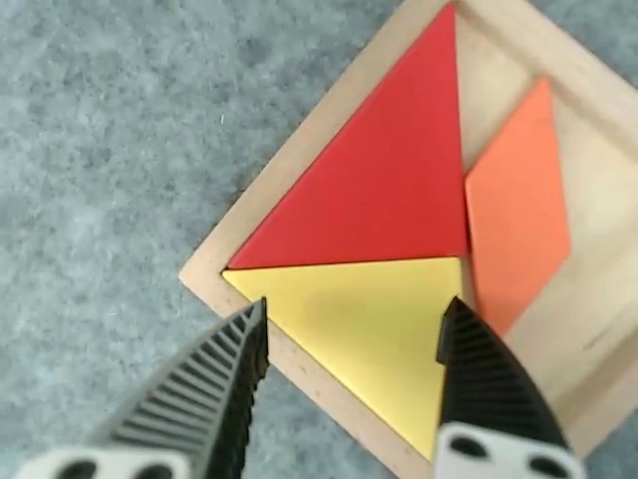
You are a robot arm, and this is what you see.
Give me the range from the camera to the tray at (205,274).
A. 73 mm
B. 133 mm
B. 133 mm

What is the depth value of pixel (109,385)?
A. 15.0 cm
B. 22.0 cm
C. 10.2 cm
A. 15.0 cm

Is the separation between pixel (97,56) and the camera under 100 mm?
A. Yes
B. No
B. No

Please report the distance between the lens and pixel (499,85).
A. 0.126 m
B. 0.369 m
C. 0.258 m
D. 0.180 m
A. 0.126 m

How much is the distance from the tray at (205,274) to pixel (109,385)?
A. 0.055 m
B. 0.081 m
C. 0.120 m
A. 0.055 m

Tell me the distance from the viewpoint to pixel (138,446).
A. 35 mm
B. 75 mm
B. 75 mm

